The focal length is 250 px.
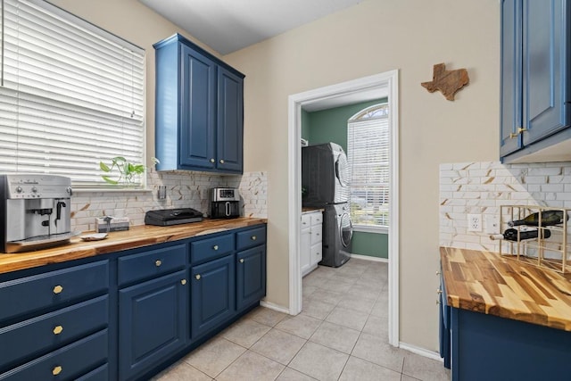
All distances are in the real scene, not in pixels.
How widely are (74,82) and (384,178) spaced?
3961 mm

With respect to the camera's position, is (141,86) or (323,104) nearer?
(141,86)

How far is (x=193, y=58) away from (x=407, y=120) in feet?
6.00

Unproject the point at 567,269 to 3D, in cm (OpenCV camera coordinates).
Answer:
(128, 36, 112)

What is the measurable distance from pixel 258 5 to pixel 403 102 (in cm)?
146

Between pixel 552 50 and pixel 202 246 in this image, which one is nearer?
pixel 552 50

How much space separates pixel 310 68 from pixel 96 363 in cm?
257

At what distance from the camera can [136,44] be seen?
2.04 meters

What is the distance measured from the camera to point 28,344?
3.40 feet

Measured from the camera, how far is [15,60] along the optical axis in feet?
4.78

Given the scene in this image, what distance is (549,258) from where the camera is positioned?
1.40m

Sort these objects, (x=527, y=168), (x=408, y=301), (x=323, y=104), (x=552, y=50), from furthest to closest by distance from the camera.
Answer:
(x=323, y=104) → (x=408, y=301) → (x=527, y=168) → (x=552, y=50)

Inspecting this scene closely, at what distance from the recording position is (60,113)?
5.41 ft

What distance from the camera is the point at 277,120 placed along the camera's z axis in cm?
248

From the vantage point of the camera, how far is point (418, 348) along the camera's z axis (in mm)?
1823

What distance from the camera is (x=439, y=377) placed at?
1.58 m

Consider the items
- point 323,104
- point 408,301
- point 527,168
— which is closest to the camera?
point 527,168

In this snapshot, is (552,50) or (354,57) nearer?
(552,50)

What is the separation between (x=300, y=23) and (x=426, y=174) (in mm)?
1777

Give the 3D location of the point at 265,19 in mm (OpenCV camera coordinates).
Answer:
(-183, -1565, 2262)

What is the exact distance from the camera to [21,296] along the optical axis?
1.01 meters

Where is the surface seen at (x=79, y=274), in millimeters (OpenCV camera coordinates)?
(-991, 404, 1192)

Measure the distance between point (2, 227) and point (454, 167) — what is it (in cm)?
254
